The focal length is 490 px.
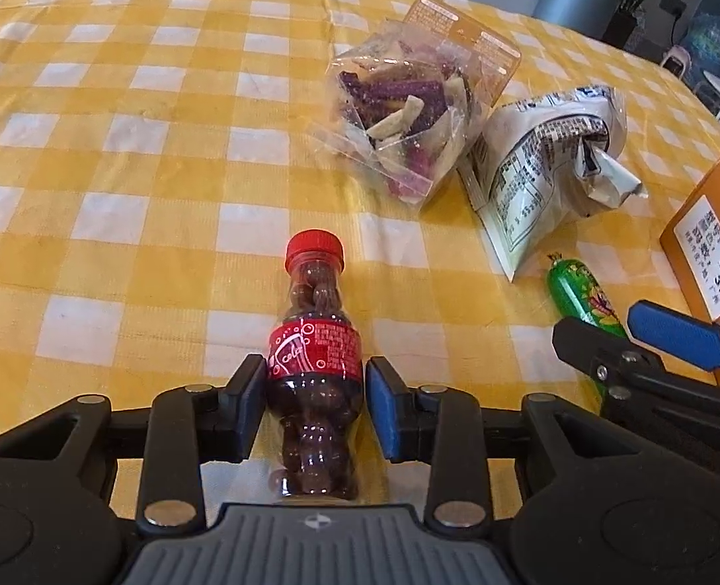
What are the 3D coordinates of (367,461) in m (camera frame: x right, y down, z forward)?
(0.003, 0.057, 0.160)

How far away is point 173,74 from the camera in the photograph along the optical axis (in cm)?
25.4

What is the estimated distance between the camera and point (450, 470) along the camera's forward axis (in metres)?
0.076

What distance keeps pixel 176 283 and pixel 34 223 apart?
0.238 feet

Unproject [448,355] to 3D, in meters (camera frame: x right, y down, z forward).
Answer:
(0.036, 0.025, 0.194)

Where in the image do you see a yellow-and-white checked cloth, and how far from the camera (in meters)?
(50,109), 0.214 meters

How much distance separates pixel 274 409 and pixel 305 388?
0.042ft

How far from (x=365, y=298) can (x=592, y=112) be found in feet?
0.461

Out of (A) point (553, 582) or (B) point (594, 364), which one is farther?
(B) point (594, 364)

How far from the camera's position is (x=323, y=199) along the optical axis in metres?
0.225

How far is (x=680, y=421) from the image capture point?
0.365ft

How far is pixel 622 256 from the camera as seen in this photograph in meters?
0.262

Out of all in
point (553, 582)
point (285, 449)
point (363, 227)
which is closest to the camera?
point (553, 582)

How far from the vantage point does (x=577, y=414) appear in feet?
0.300

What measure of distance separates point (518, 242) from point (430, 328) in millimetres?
58

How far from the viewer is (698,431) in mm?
106

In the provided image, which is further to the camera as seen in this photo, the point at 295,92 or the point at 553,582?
the point at 295,92

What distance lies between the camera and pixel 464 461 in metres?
0.078
